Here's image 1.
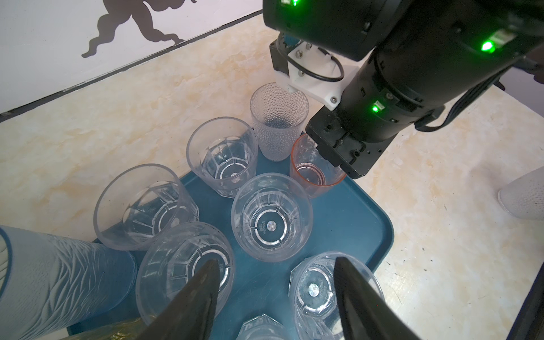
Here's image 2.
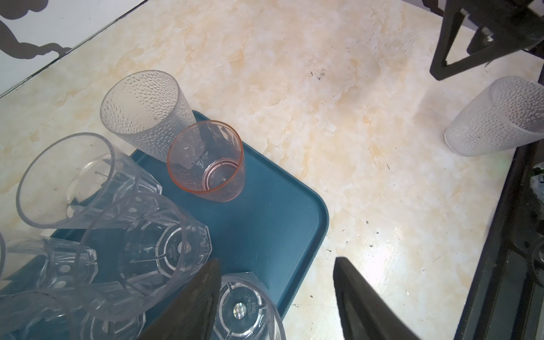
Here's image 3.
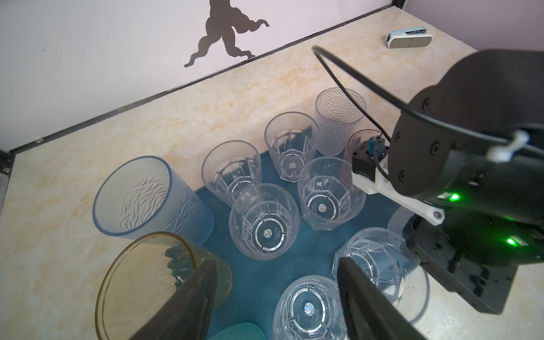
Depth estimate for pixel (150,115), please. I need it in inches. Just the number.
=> 17.9
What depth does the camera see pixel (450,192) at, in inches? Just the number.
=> 3.8
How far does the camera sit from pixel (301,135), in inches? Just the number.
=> 13.3
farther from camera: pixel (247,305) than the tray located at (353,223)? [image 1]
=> Nope.
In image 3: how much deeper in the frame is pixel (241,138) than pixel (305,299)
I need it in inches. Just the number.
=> 5.8
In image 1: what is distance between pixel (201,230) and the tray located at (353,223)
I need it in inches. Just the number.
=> 8.3
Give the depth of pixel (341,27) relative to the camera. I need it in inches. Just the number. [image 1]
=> 3.8
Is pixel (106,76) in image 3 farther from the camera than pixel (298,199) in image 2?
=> Yep.
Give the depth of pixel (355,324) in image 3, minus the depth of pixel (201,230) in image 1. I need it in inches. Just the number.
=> -4.9
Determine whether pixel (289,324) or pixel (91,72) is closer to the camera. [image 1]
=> pixel (289,324)
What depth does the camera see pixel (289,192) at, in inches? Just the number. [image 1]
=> 9.0
